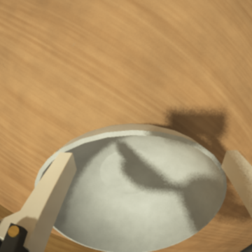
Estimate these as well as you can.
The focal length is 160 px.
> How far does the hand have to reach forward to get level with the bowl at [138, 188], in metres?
Approx. 0.068 metres.
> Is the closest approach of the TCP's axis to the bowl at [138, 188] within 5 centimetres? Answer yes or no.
no
